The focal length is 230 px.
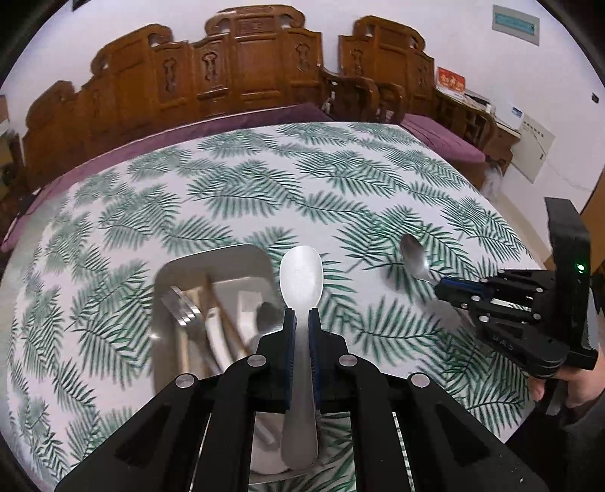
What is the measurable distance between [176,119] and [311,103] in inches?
28.92

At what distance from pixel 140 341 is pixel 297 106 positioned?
1.236m

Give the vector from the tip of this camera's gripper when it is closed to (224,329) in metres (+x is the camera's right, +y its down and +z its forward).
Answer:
(-0.077, 0.036, 0.083)

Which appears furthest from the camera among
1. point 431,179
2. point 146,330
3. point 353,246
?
point 431,179

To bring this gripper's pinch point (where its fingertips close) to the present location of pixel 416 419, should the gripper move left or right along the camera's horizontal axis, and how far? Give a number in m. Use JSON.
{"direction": "right", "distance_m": 0.035}

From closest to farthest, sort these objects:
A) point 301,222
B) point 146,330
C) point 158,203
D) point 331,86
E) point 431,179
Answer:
point 146,330 → point 301,222 → point 158,203 → point 431,179 → point 331,86

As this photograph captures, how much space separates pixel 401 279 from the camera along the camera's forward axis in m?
0.272

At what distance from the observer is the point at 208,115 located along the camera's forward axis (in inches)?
38.46

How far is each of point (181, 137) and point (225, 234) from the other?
0.845 m

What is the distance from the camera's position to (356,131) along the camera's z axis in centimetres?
57.5

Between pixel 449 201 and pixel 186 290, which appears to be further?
pixel 449 201

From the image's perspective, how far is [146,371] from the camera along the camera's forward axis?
0.187m

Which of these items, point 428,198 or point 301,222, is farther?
point 428,198

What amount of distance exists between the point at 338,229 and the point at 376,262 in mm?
71

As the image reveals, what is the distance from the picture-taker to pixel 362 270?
280mm

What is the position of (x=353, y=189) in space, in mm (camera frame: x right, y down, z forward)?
(89, -119, 386)

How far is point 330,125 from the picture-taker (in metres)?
0.590

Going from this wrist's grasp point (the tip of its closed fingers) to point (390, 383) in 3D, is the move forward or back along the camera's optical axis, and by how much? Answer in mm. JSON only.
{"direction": "back", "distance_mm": 59}

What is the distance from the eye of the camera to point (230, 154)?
1.519 ft

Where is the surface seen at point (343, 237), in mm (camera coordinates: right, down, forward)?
(56, -27, 313)

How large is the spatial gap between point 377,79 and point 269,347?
1.529 metres

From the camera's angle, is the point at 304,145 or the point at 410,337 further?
the point at 304,145

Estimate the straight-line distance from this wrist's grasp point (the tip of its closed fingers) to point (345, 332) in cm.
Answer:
11.7

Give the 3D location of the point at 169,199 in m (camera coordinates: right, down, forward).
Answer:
(-0.242, -0.106, 0.365)

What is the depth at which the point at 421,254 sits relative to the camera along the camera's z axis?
0.715ft

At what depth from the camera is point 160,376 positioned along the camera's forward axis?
150 mm

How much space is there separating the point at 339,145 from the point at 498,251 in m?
0.413
